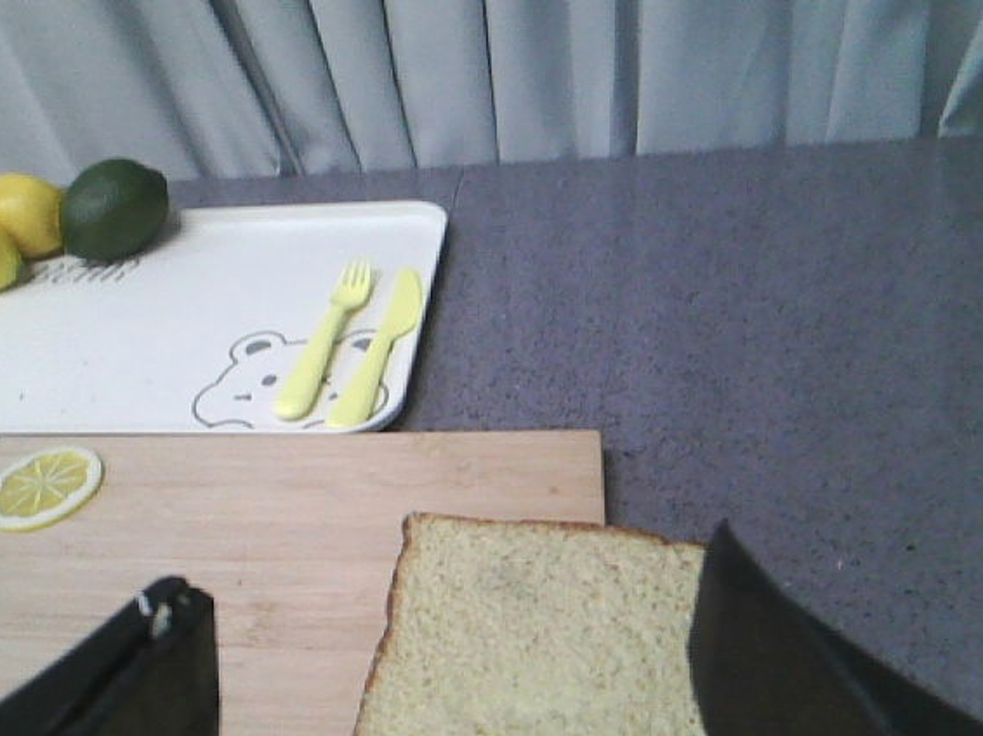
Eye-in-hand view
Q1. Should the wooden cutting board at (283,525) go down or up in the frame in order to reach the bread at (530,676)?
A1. down

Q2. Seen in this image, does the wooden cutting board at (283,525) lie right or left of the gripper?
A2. left

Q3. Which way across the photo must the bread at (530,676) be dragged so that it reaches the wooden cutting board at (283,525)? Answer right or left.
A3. left

